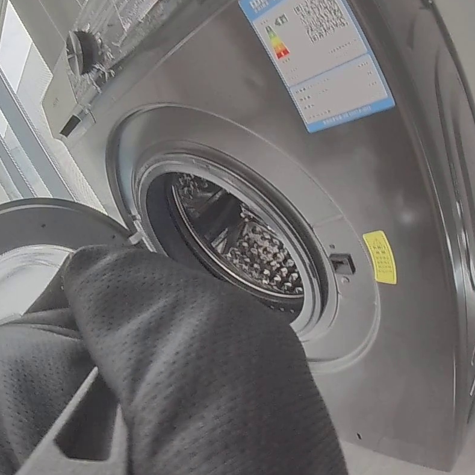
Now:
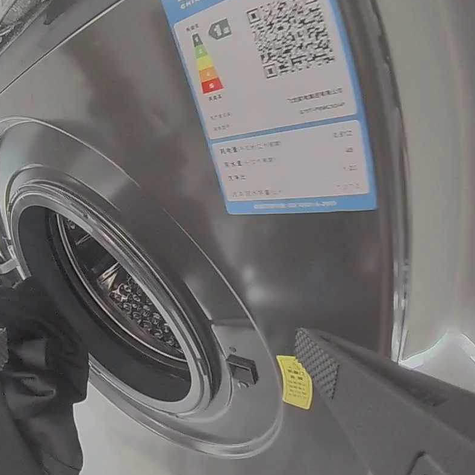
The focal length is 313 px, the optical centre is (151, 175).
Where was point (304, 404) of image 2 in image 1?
[392, 278]
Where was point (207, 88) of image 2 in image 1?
[280, 55]
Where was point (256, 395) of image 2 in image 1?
[356, 288]
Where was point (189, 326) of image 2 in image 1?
[297, 238]
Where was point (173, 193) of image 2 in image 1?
[271, 129]
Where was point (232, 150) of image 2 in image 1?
[303, 89]
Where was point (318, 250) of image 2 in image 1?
[369, 143]
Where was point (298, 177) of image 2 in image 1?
[345, 97]
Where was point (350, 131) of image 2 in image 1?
[366, 62]
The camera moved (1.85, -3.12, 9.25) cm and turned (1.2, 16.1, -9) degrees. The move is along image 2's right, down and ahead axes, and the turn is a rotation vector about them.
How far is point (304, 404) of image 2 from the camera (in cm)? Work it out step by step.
Match in image 1: (392, 278)
Lens distortion: too large to triangulate
Estimated depth ≈ 16.4 cm
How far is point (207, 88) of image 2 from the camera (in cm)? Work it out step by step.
Match in image 1: (280, 55)
Lens distortion: too large to triangulate
Estimated depth ≈ 12.9 cm
